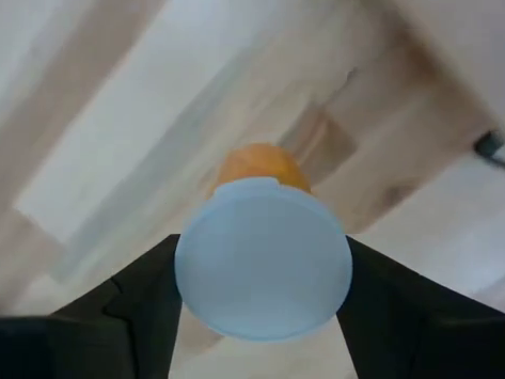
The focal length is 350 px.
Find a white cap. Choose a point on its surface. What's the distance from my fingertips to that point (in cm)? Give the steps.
Where the fingertips would meet: pixel (252, 250), depth ≈ 11.0 cm
White cap: pixel (262, 258), depth ≈ 8.3 cm
Ahead = object depth - fingertip depth = 8.3 - 11.0 = -2.7 cm
Right of the fingertips ≈ 0.0 cm
Down from the fingertips ≈ -0.3 cm
Total distance = √(ahead² + right² + down²) = √((-2.7)² + 0.0² + (-0.3)²) = 2.7 cm
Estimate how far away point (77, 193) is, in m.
0.22
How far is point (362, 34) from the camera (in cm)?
17.6
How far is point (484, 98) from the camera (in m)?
0.14
